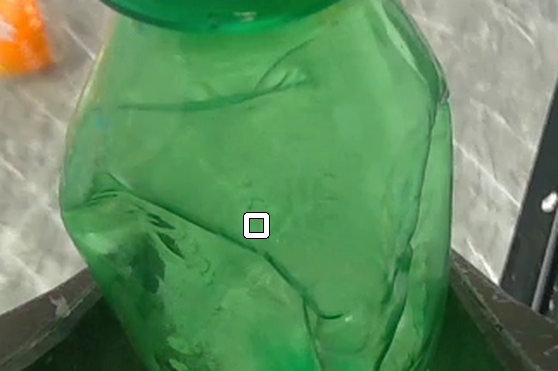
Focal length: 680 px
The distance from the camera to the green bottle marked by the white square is 0.084 m.
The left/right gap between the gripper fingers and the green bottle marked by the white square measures 0.002 m to the left.
